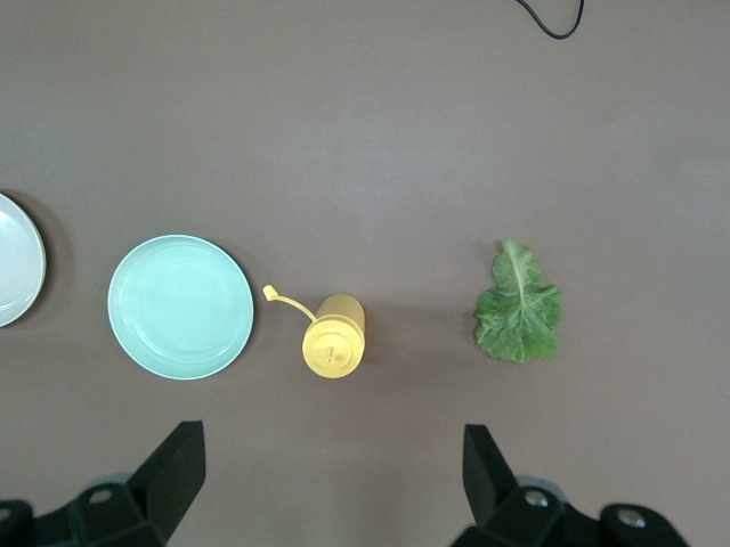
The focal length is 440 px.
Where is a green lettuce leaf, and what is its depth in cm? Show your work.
Pixel: (518, 312)
Edges: (512, 362), (525, 246)
Size in the image = sqrt((525 - 512)^2 + (362 - 246)^2) = 117 px
True size ≈ 15.8 cm
Depth = focal length * true size / size in the image = 440 * 15.8 / 117 = 59.4 cm
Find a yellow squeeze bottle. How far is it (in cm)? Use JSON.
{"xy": [333, 347], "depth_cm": 44.0}
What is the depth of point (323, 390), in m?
0.62
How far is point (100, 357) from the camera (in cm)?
62.7
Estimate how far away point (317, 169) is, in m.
0.59
